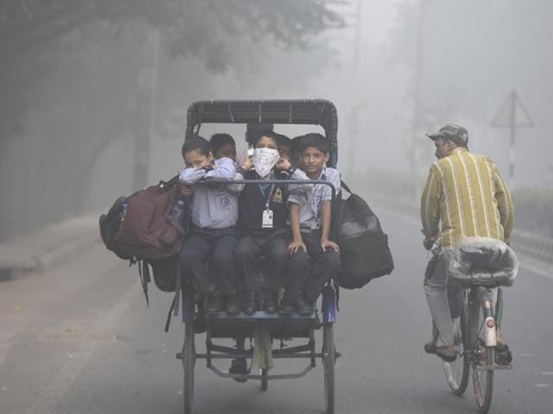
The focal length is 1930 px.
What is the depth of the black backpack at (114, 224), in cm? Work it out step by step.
Opposite edges: (120, 196), (125, 259)
True span: about 38.1 cm
Apparent span = sqrt((125 - 120)^2 + (259 - 196)^2) = 63 px
Distance from the camera = focal length * true span / apparent span = 1930 * 38.1 / 63 = 1167.2 cm
